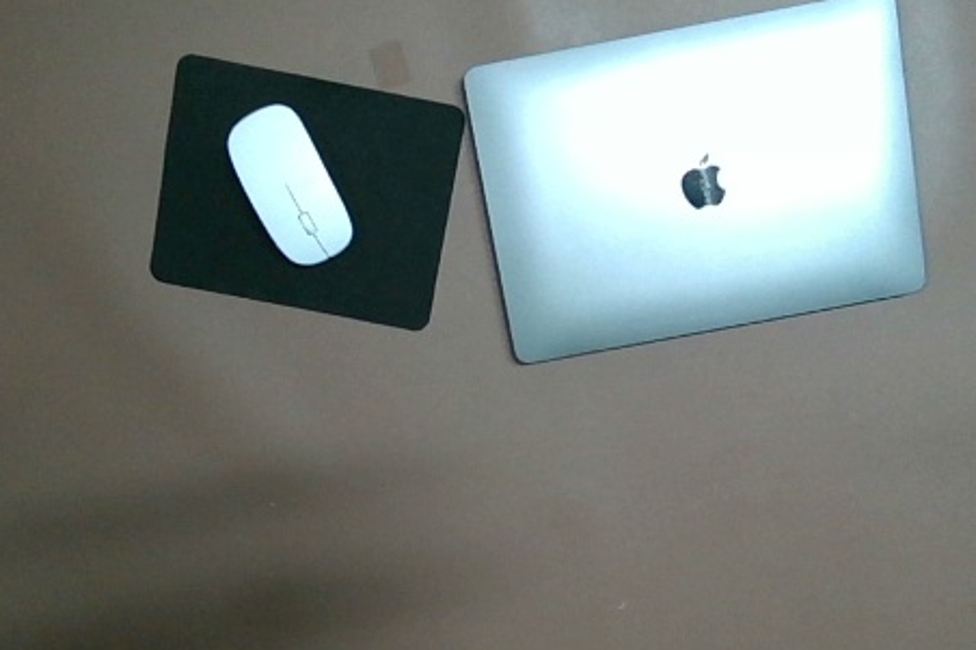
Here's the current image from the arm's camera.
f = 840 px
(1) Is the white mouse small enough across to fit a 9 cm opening? Format: JSON
Solution: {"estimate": true}
(2) Determine the length of the white mouse. (Unit: centimetres) Format: JSON
Solution: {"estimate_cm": 11.1}
(3) What distance separates the white mouse from the camera (centimetres)? Format: JSON
Solution: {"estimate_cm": 58.0}
(4) i need the depth for the laptop
(Unit: centimetres) Format: JSON
Solution: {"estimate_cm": 59.3}
